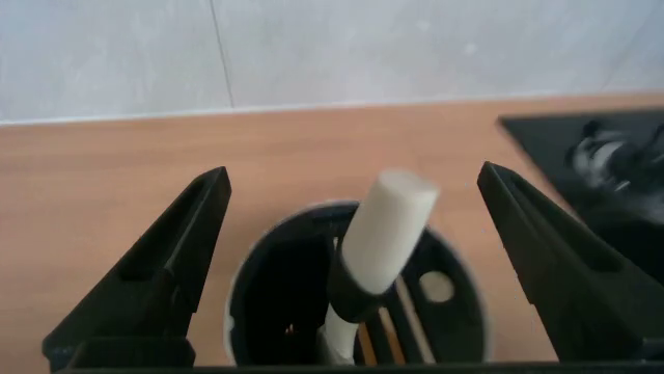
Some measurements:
Please report the distance between the lens and the point at (227, 255). Reply in plain English. -> Maybe 15.7 in.
If you stretched a string from the point at (147, 136) straight to the point at (336, 175), how long would it be? Reply in plain English. -> Estimated: 12.1 in.
What's the 3D distance the point at (376, 86) to the point at (459, 215)? Reply in plain English. -> approx 12.2 in
How far away from the viewer does the point at (483, 67) sit? Reply in plain English. -> That's 26.4 in.
How much further from the lens than the point at (280, 134) is the point at (376, 86)? Reply in plain English. -> Around 3.5 in, I think.
Let me know the depth of the point at (459, 215). Reply in plain English. -> About 18.7 in.
For this image, determine the depth of the point at (147, 136). Reply in plain English. -> The point at (147, 136) sits about 21.3 in away.
